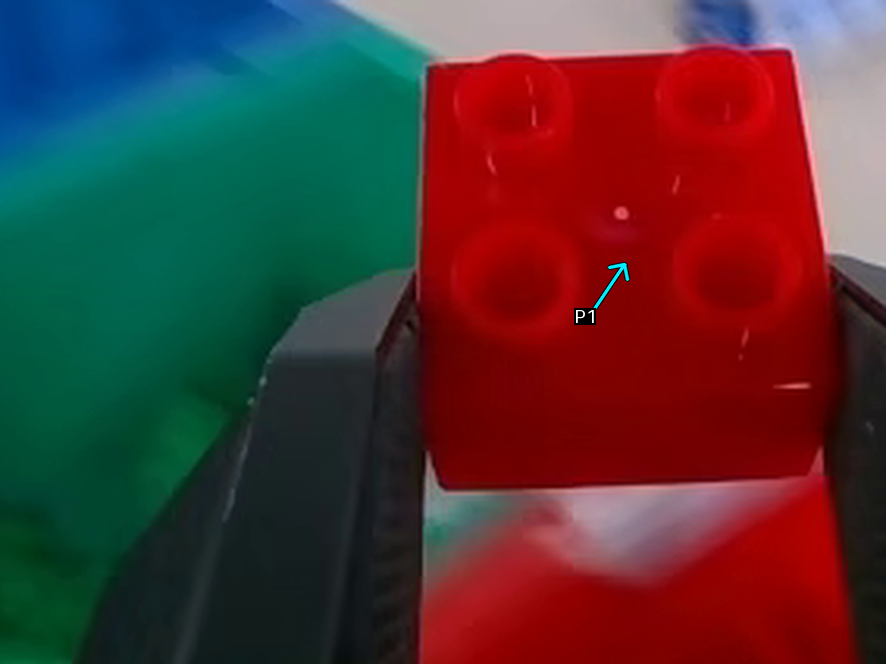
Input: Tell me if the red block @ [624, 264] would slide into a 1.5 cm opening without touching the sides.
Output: nope
